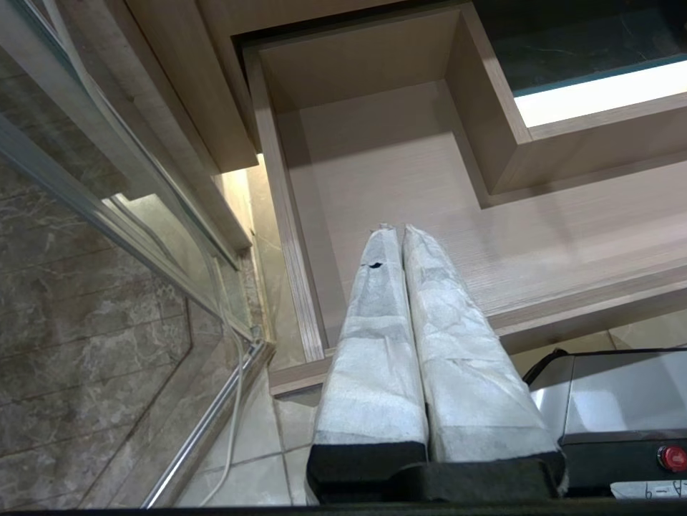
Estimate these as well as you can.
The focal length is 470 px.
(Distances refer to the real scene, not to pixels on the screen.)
Q1. What is the Euclidean distance between the spot at pixel <84, 144> and the spot at pixel <456, 232>? Answer in a sentence.
A1. In the real scene, the spot at pixel <84, 144> and the spot at pixel <456, 232> are separated by 0.404 metres, point to point.

Q2. Can you measure the spot at pixel <554, 136> to the spot at pixel <335, 126>? Answer in a sentence.
A2. A straight line from the spot at pixel <554, 136> to the spot at pixel <335, 126> would be 0.283 metres long.

Q3. If you measured from the camera, would the spot at pixel <456, 232> or the spot at pixel <84, 144> be closer? Answer in a sentence.
A3. Between the spot at pixel <456, 232> and the spot at pixel <84, 144>, the one more in the foreground is the spot at pixel <84, 144>.

